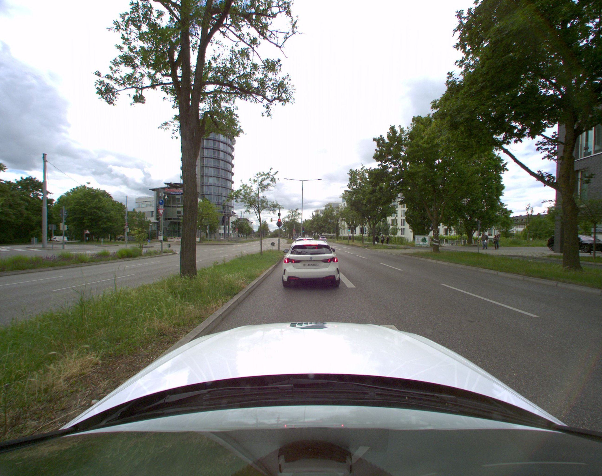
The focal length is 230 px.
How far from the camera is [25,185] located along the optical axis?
182ft

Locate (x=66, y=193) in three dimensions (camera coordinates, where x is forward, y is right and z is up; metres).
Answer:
(54.73, -58.06, 10.39)

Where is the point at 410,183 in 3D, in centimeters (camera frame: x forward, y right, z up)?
(1830, 852, 422)

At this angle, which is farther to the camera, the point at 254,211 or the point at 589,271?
the point at 254,211

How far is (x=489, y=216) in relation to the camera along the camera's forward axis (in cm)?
2869

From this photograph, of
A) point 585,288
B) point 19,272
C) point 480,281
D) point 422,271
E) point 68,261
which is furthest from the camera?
point 68,261

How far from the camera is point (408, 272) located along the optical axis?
31.1 feet

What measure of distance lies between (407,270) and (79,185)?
70.5m

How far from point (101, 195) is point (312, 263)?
236 ft

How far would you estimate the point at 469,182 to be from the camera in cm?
1547

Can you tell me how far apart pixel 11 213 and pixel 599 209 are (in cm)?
7613

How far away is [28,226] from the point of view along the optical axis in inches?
2362

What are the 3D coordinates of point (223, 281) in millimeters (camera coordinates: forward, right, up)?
(6459, -2341, -1272)

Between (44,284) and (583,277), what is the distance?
17444 millimetres

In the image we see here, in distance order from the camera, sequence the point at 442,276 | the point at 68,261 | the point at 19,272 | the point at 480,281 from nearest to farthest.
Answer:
the point at 480,281 < the point at 442,276 < the point at 19,272 < the point at 68,261

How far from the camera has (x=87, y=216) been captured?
1851 inches

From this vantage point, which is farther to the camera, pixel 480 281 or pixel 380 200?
pixel 380 200

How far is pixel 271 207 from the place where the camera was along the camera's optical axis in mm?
16111

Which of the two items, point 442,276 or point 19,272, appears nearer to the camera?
point 442,276

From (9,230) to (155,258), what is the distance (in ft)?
196

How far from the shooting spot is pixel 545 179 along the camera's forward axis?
8.63 metres

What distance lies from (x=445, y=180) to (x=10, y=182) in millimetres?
82063

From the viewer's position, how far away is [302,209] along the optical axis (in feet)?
128
